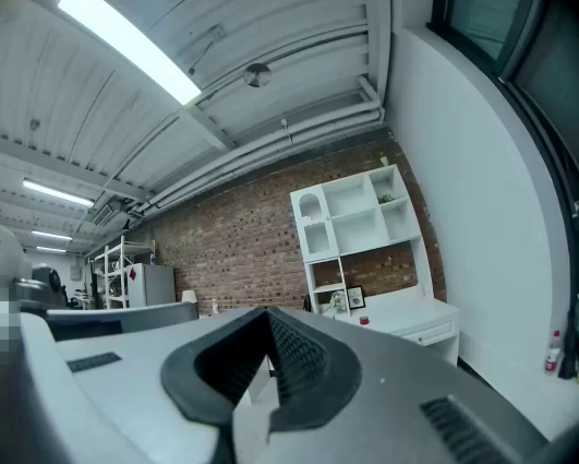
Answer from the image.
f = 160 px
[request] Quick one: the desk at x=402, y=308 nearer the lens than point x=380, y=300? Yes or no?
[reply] yes
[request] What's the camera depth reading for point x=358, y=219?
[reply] Somewhere near 5.1 feet.
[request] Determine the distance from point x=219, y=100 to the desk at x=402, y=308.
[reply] 8.2 feet or so.
